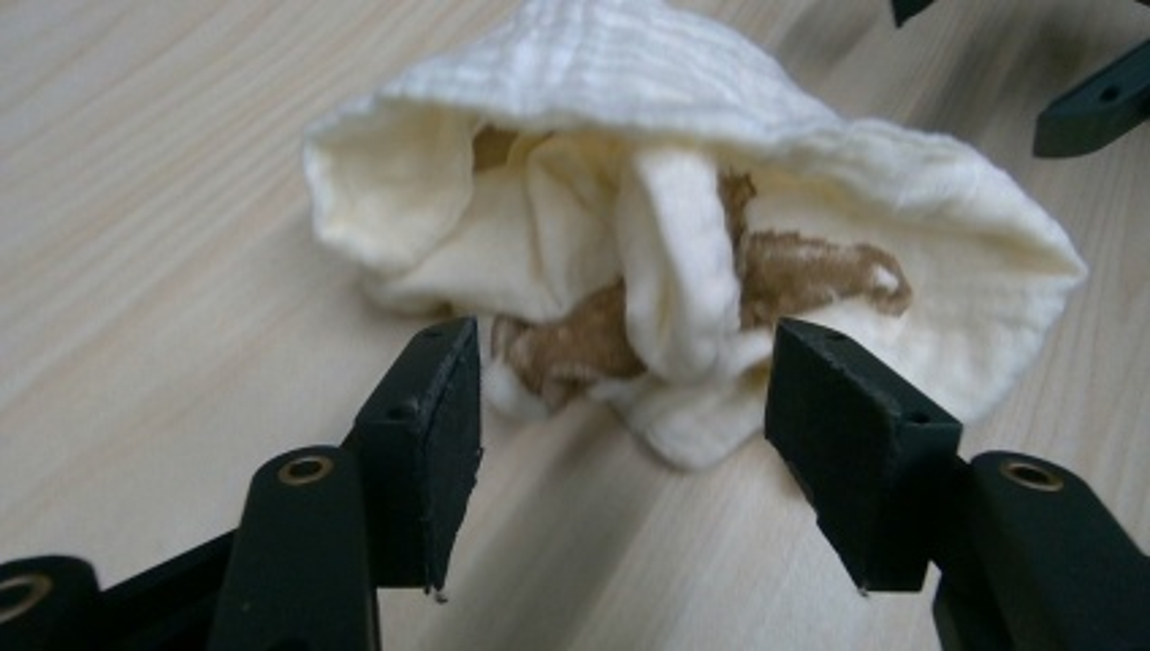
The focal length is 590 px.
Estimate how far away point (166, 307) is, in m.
0.146
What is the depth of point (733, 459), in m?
0.143
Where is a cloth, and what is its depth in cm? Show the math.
Position in the image: (592, 183)
Edge pixels: (369, 97), (992, 405)
Size in the image = sqrt((992 - 369)^2 + (405 - 97)^2) = 695 px
True size ≈ 14.3 cm
Depth = focal length * true size / size in the image = 590 * 14.3 / 695 = 12.1 cm
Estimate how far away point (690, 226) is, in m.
0.115
